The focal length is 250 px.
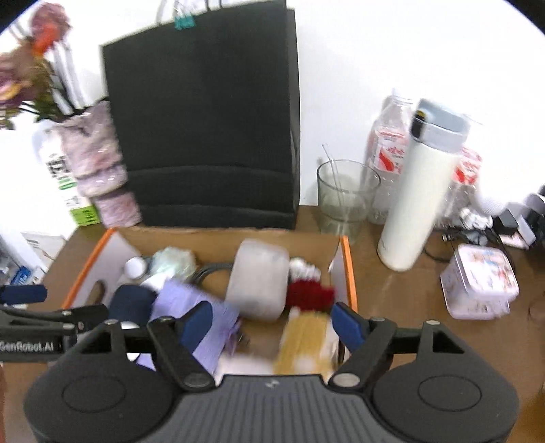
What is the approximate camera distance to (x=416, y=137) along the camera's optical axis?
0.21 meters

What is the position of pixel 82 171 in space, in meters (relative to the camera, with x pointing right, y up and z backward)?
(-0.300, 0.116, -0.302)

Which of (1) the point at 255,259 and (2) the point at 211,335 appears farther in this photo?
(1) the point at 255,259

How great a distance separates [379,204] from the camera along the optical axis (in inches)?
14.35

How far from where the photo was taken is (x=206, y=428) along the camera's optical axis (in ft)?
0.13

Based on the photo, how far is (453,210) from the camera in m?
0.37

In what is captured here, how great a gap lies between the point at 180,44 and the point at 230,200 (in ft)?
0.70

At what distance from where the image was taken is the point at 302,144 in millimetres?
373

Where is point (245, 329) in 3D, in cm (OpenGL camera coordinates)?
(-3.2, -9.3, -27.0)

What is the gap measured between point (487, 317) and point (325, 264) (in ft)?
0.85

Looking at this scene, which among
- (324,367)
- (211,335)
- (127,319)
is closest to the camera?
(324,367)

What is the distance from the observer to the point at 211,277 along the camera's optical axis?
0.33m

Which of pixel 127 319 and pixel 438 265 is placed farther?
pixel 438 265

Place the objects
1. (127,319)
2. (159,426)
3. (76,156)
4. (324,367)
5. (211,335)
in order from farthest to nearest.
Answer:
(76,156) > (127,319) > (211,335) > (324,367) > (159,426)

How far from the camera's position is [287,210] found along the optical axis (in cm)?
32.4

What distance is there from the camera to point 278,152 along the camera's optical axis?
268mm

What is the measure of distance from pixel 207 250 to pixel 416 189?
26.6 cm

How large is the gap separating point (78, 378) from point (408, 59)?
41.9 cm

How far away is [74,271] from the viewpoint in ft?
1.16

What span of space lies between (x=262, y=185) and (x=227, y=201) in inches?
2.34

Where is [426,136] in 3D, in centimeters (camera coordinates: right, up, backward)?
(14.8, 10.5, -19.6)

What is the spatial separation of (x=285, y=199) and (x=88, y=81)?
0.38 m

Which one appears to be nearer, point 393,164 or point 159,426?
point 159,426
